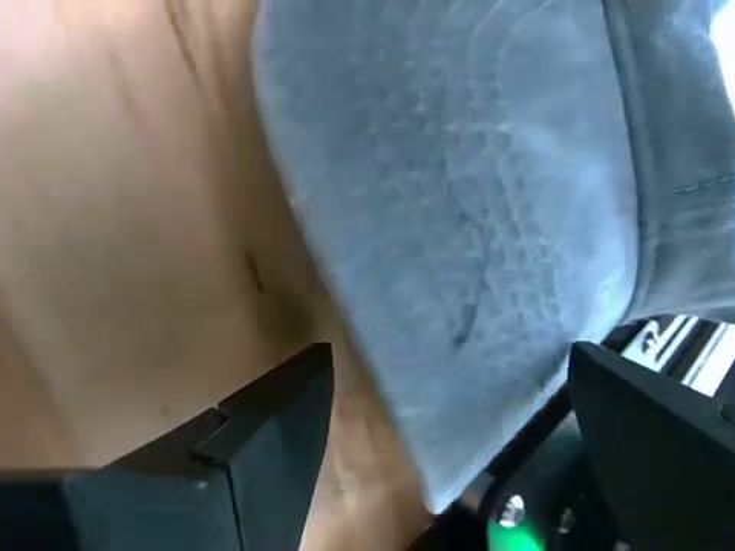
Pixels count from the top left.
Tell me the distance between the camera and the spot at pixel (365, 466). It's 14.7 cm away.
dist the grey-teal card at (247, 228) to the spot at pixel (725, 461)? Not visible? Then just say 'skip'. skip
